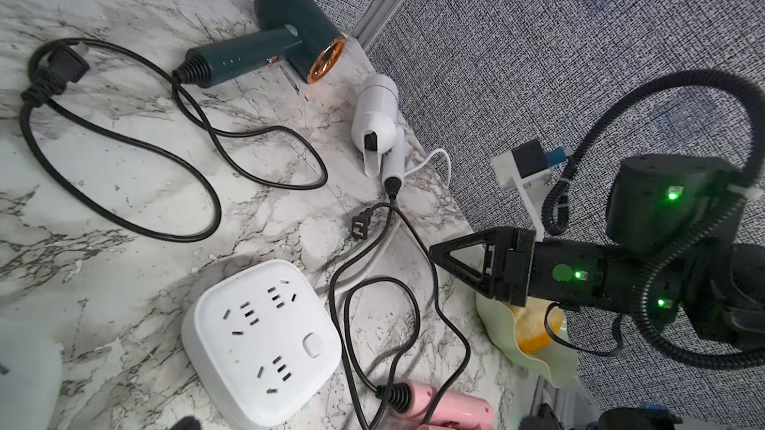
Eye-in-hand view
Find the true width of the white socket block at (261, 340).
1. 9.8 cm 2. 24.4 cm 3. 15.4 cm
1
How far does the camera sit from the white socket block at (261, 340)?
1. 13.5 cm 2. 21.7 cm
2
